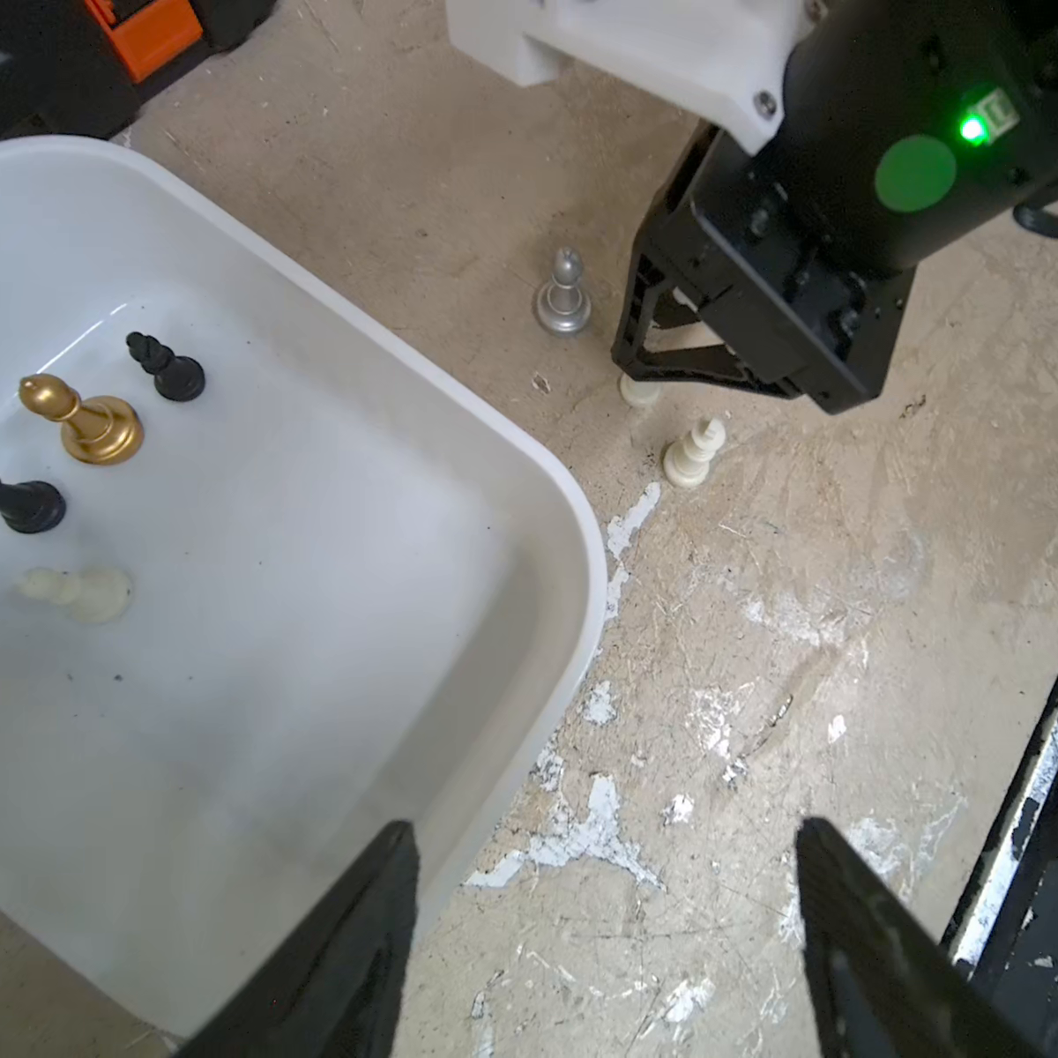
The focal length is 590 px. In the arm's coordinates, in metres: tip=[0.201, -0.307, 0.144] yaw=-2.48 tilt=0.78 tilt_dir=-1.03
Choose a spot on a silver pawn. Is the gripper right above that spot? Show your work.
Silver pawn: at (562, 296)
Going straight down, the gripper lands at: (572, 776)
Error right in the picture ≈ -0.009 m
Error up in the picture ≈ 0.181 m
Picture right, in the arm's axes = (cos(yaw), sin(yaw)) = (cos(-2.48), sin(-2.48)) = (-0.789, -0.614)
Picture up, in the arm's axes = (-sin(yaw), cos(yaw)) = (0.614, -0.789)
Move = error right × picture right + error up × picture up = -0.009 × (-0.789, -0.614) + 0.181 × (0.614, -0.789) = (0.118, -0.137) m
New position = tip + move = (0.201, -0.307) + (0.118, -0.137) = (0.319, -0.444) m
Length of the move = √(0.118² + (-0.137)²) = 0.181 m
Lined up (within 0.02 m)? 0.181 ≥ 0.02, so no
